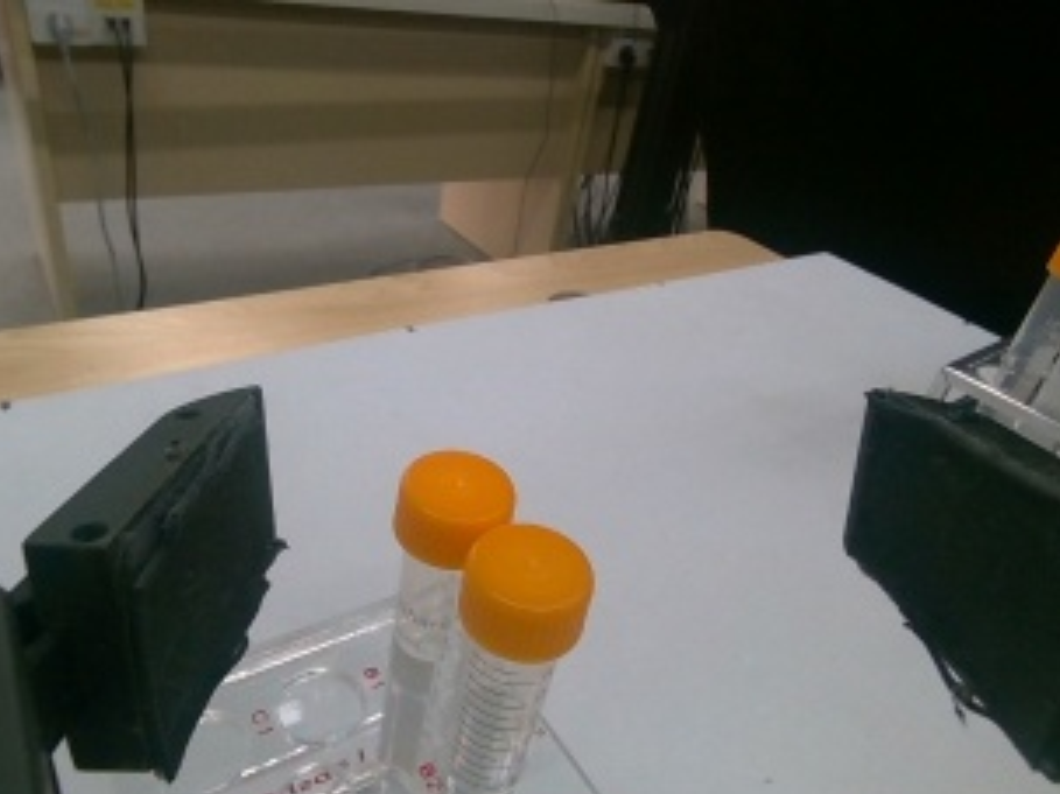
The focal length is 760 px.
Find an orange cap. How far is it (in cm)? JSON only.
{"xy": [526, 575], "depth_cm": 11.9}
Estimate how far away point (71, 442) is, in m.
0.311
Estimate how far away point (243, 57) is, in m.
1.382
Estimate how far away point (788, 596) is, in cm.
29.6
